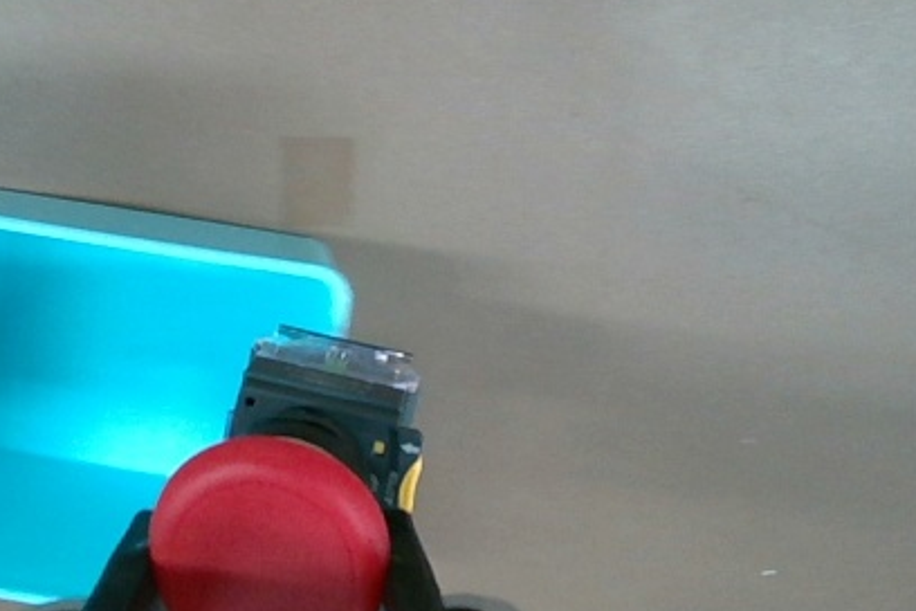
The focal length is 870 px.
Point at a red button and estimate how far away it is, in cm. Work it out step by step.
Pixel: (266, 533)
Edges: (151, 554), (389, 554)
Size in the image = 389 - 151 = 238 px
Real size ≈ 3.8 cm
Depth = focal length × real size / size in the image = 870 × 3.8 / 238 = 13.9 cm
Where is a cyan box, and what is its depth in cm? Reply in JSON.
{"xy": [12, 365], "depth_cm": 31.3}
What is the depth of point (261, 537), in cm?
13.5
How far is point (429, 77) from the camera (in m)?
0.28
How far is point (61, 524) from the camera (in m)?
0.29
